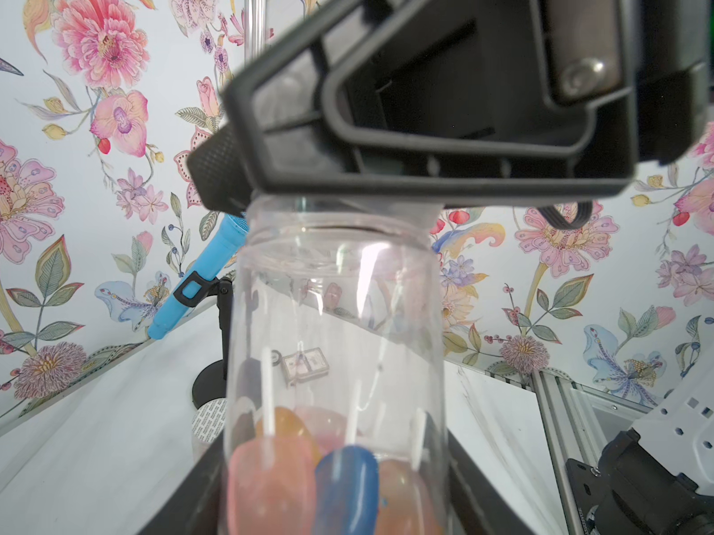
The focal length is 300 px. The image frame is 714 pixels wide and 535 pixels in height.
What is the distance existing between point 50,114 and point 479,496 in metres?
0.584

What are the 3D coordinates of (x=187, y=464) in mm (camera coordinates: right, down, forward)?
(-224, 242, 382)

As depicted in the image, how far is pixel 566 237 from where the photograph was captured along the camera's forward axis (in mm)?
597

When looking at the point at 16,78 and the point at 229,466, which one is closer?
the point at 229,466

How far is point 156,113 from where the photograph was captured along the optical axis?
50.5 cm

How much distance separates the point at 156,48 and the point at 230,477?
652 mm

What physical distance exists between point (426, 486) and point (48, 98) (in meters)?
0.578

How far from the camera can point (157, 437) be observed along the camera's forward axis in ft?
1.327

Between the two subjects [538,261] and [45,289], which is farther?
[538,261]

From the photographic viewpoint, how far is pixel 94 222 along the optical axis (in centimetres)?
44.9

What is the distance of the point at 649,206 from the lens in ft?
1.782

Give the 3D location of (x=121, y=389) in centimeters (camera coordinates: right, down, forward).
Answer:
(-37.9, 18.3, 45.7)

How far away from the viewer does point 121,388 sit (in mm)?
457

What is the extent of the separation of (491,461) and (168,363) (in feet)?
1.818

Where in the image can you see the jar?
(333, 324)

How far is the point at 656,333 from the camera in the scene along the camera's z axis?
0.596m

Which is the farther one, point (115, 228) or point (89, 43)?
point (115, 228)

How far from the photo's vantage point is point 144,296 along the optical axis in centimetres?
56.6
